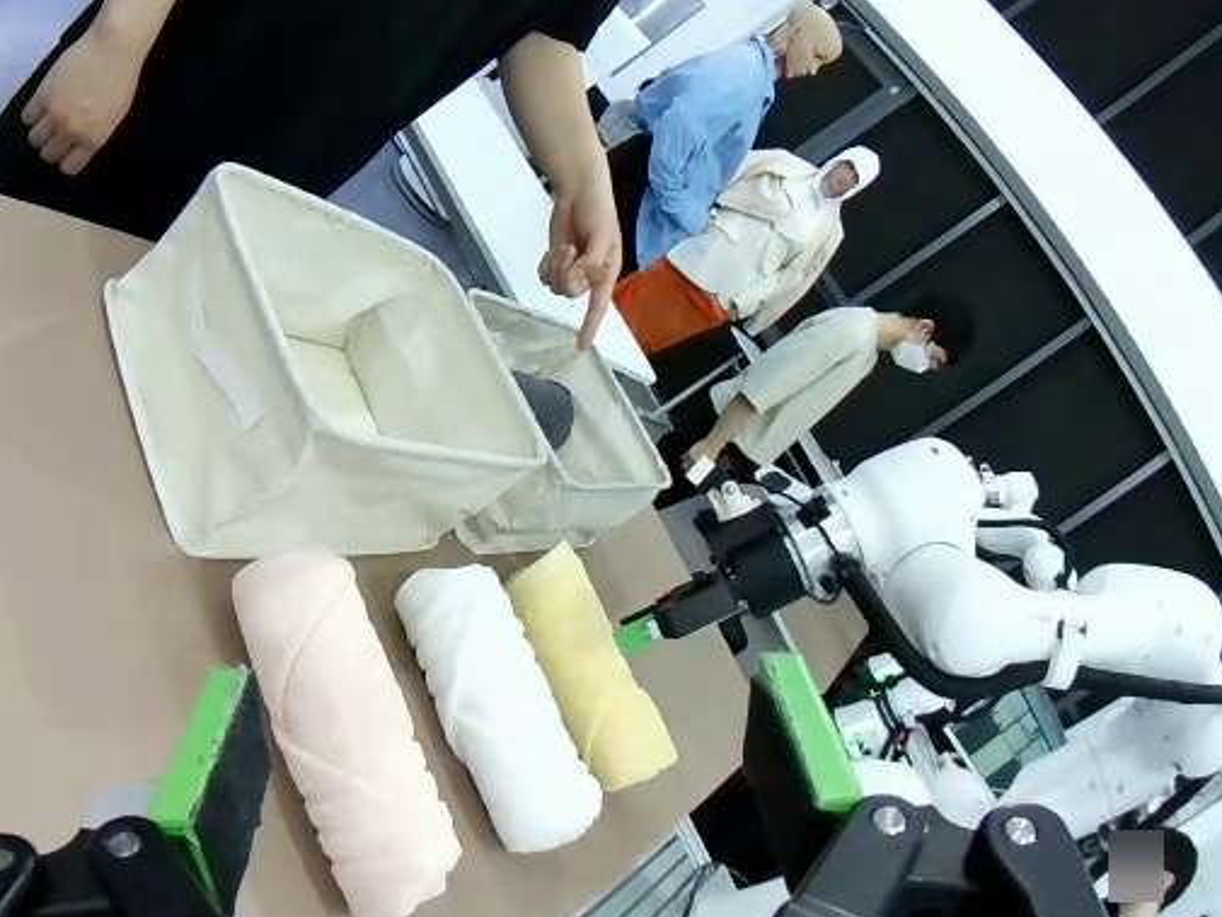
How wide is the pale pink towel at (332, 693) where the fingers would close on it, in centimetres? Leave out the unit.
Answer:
7.4
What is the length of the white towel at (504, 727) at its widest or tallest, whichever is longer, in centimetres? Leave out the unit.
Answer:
21.2
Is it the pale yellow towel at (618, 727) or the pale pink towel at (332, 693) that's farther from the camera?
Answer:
pale yellow towel
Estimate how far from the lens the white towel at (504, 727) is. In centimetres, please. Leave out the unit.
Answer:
57.0
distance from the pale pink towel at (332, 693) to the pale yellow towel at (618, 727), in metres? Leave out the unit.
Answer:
0.318
